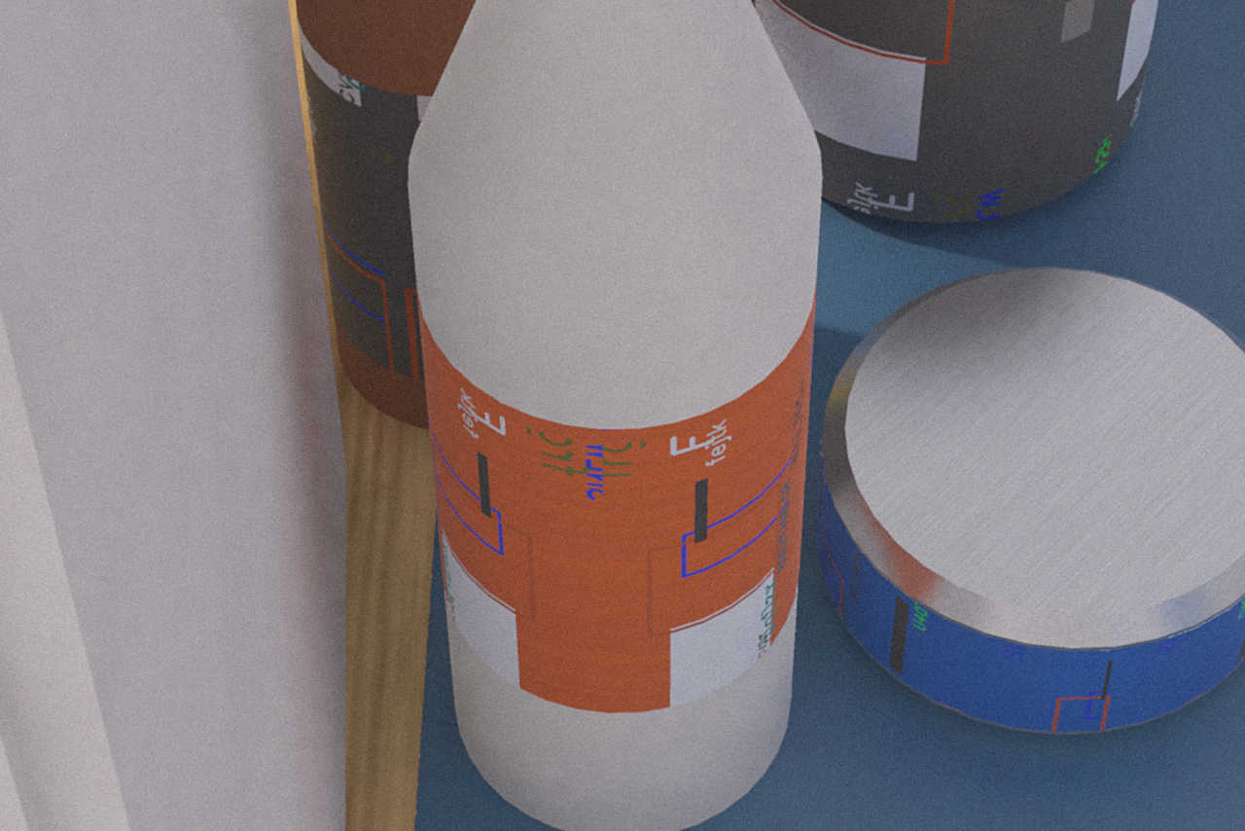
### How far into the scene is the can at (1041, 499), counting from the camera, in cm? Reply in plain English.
The estimated depth of the can at (1041, 499) from the camera is 55.5 centimeters.

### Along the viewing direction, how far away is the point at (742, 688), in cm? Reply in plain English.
The range from the camera to the point at (742, 688) is 53.1 centimeters.

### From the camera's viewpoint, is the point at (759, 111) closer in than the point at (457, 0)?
yep

